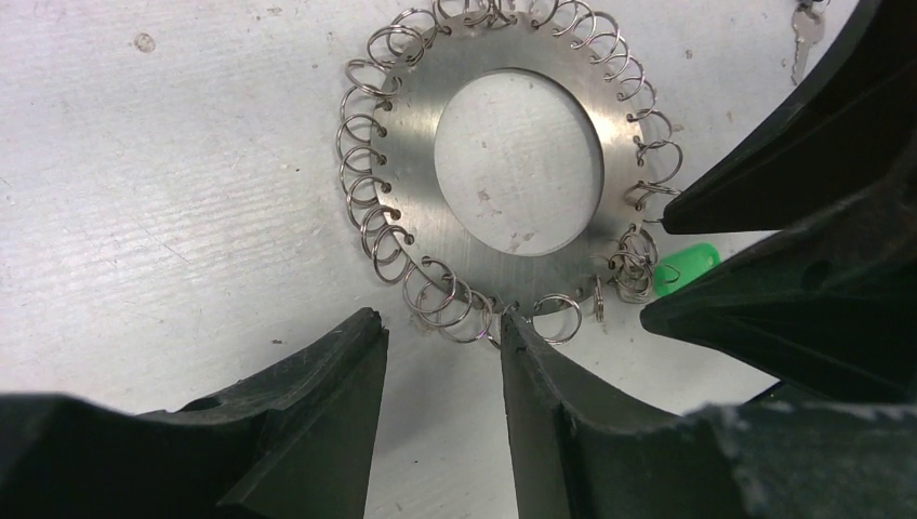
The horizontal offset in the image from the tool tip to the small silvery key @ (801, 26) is 22.1 centimeters to the right.
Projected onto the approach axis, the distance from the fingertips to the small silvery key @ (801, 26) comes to 22.3 centimeters.
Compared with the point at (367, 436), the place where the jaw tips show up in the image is higher.
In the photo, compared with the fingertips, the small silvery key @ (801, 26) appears higher.
